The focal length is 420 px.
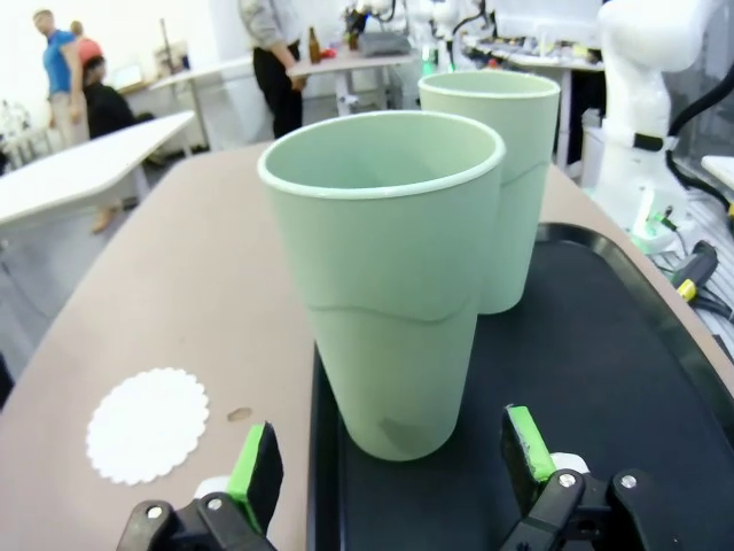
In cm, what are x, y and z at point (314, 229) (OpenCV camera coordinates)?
(-1.5, -1.6, 12.2)

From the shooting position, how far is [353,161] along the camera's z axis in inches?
7.13

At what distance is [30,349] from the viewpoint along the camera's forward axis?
1.61 meters

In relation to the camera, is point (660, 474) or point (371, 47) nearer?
point (660, 474)

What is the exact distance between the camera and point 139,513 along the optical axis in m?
0.08

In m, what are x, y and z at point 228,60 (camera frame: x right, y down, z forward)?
(-1.146, -1.867, 3.049)

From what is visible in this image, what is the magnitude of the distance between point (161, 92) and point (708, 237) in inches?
158.48

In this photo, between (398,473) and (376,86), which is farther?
(376,86)

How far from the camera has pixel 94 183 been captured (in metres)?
0.77

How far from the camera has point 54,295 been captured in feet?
6.67

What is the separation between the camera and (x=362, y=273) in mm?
127

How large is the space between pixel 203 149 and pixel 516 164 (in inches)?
157.93

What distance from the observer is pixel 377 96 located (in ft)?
12.60

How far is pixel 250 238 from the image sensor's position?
1.423 ft

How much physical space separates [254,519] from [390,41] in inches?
81.74

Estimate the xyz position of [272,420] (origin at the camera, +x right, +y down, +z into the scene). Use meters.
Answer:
(-0.057, 0.085, 0.245)

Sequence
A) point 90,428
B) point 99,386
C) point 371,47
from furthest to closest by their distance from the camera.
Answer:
1. point 371,47
2. point 99,386
3. point 90,428

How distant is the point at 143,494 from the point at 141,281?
24.8 cm

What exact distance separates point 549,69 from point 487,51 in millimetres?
373

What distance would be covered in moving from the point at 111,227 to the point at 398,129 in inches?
123.69

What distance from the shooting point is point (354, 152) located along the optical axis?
18.0 centimetres

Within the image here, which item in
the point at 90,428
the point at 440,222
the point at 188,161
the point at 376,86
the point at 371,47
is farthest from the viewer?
the point at 376,86
